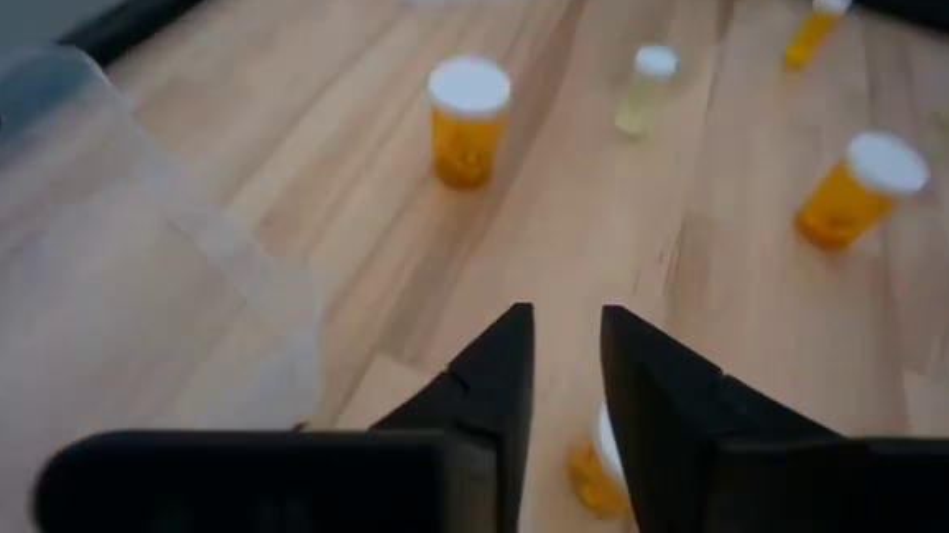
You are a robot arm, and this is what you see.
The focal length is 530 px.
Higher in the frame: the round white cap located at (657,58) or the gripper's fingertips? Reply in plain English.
In the frame, the round white cap located at (657,58) appears higher than the gripper's fingertips.
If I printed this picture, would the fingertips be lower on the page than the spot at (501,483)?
No.
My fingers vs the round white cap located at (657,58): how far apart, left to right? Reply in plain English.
Probably 72 millimetres to the right.
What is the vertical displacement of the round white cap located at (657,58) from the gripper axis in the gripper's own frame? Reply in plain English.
Offset is 50 millimetres up.
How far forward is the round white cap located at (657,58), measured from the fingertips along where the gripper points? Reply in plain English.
261 millimetres.
